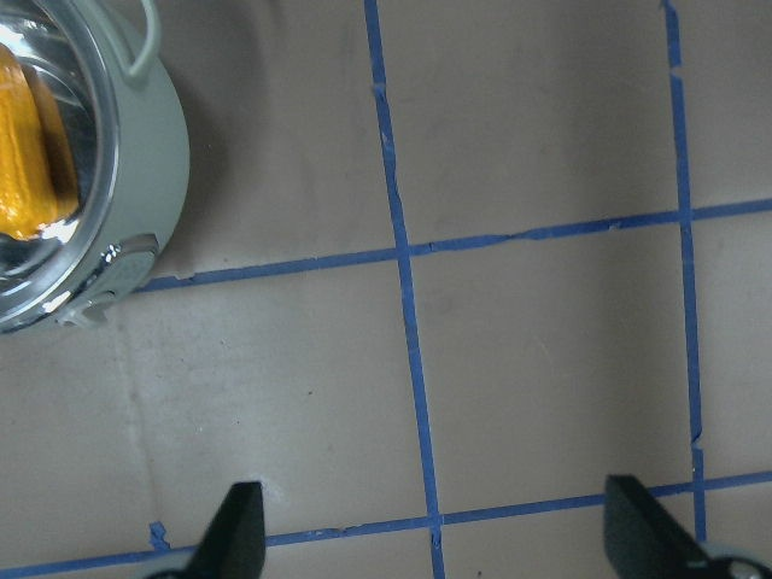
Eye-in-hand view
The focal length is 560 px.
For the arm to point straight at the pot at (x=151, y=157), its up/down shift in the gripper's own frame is 13 centimetres up.
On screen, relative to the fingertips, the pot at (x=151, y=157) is higher.
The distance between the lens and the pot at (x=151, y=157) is 36 centimetres.
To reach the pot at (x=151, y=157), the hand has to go left.
